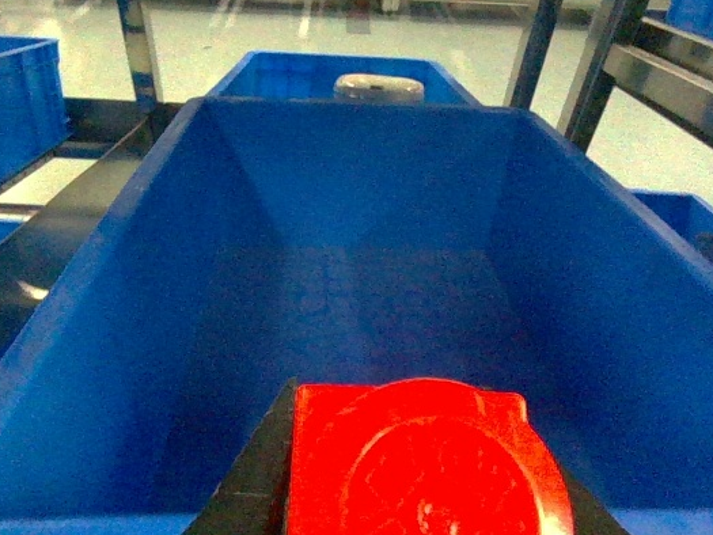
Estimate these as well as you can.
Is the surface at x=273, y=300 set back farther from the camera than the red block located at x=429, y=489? yes
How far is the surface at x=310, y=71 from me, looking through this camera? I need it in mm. 967 mm
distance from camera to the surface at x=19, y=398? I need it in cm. 19.6 cm
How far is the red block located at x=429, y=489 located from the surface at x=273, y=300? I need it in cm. 49.5 cm
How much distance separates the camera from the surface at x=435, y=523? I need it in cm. 6.2 cm
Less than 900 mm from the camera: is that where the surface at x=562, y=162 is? yes
